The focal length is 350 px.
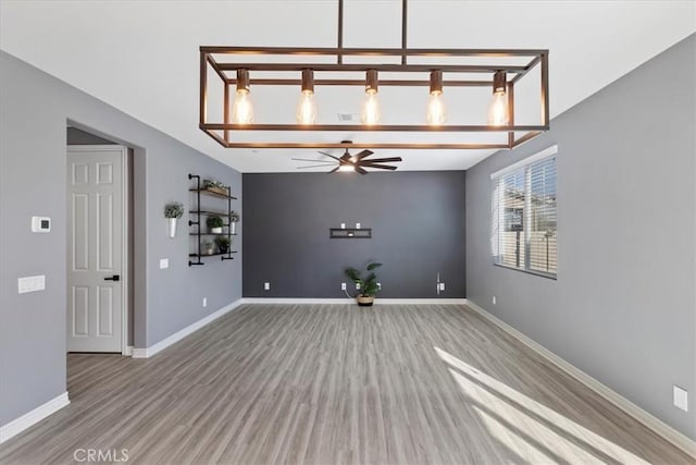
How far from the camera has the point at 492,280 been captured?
18.3ft

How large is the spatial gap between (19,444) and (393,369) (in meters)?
2.94

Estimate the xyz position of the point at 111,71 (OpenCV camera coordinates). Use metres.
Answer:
(-1.84, -1.25, 2.69)

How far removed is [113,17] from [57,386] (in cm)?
281

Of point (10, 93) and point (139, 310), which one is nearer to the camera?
point (10, 93)

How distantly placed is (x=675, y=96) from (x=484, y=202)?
3.61 m

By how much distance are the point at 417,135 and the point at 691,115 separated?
257cm

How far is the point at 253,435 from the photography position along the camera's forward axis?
7.97 ft

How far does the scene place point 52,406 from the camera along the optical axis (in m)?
2.75

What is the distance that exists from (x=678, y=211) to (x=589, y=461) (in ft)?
5.64

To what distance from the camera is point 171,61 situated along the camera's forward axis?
2533mm

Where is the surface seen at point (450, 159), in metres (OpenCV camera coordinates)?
(1.74, -1.23, 5.87)

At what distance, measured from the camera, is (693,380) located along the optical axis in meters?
2.22

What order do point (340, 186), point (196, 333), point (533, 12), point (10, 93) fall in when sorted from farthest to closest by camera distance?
point (340, 186)
point (196, 333)
point (10, 93)
point (533, 12)

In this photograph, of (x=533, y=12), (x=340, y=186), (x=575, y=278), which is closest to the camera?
(x=533, y=12)

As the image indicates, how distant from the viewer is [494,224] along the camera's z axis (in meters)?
5.55

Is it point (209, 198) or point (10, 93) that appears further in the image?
point (209, 198)

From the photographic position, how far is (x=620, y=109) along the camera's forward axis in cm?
283

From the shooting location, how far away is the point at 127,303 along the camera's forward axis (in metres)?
4.02

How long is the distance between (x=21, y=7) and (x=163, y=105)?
1412 millimetres

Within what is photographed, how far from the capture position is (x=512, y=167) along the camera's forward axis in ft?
15.9

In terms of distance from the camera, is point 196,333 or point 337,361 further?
point 196,333

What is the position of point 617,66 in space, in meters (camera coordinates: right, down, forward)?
(2.04, -1.25, 2.62)
